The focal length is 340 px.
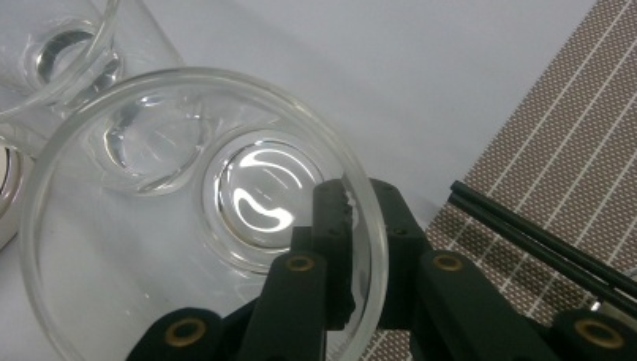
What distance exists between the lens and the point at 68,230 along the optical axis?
17.2 cm

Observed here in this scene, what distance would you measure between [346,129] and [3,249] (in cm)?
18.3

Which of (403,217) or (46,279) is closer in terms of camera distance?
(403,217)

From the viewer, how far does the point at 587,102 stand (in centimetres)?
15.7

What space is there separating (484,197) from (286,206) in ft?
0.27

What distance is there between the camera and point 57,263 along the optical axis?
16.7cm

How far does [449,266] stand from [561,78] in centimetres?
14.6

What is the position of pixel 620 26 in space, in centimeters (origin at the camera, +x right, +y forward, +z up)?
(14.8, 16.7, 7.6)

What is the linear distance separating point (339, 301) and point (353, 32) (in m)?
0.15

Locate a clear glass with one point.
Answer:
(182, 224)

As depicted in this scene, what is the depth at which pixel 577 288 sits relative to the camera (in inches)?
5.27

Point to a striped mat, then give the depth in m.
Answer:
(569,152), 0.151 m

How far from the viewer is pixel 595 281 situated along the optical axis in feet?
0.38

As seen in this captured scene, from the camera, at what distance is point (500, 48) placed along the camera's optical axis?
0.17 meters

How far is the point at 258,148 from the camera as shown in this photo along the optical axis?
16.9 cm

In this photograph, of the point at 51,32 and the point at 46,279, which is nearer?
the point at 46,279

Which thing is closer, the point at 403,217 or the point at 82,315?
the point at 403,217

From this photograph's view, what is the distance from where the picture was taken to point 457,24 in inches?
7.10

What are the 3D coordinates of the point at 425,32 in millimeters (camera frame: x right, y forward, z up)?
(57, 182, 78)
